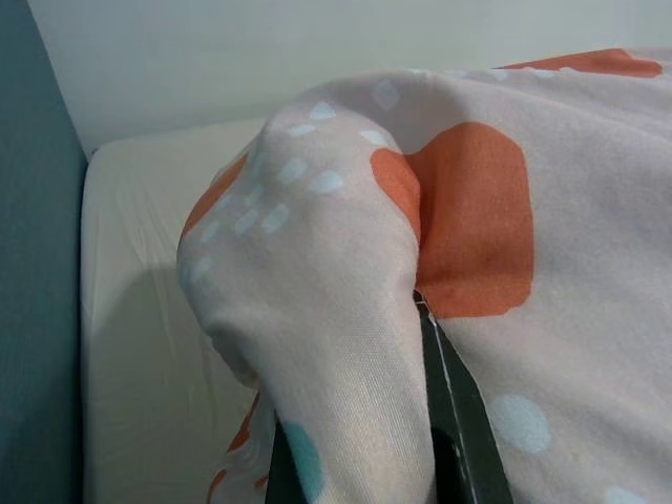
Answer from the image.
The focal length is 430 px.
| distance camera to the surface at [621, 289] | 3.6 inches. |
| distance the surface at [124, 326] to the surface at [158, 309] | 1.5 inches. |
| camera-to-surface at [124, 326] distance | 18.9 inches. |
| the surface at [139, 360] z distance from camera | 17.8 inches. |
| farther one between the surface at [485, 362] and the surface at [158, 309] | The surface at [158, 309]. |
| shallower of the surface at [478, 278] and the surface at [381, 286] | The surface at [381, 286]. |
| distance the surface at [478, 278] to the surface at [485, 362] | 0.8 inches. |
